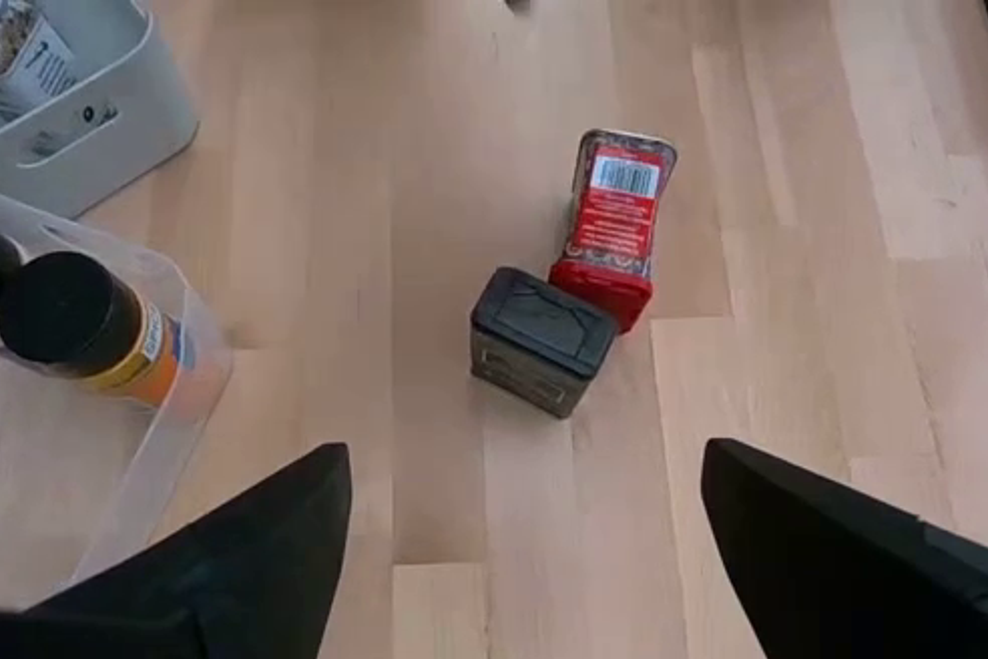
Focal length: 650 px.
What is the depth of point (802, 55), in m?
0.409
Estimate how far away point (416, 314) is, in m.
0.361
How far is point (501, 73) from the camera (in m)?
0.408
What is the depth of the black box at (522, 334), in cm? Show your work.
True size ≈ 5.6 cm
Opposite edges: (475, 311), (597, 372)
Size in the image = sqrt((597 - 475)^2 + (372 - 311)^2) = 136 px
Distance = focal length * true size / size in the image = 650 * 5.6 / 136 = 26.8 cm
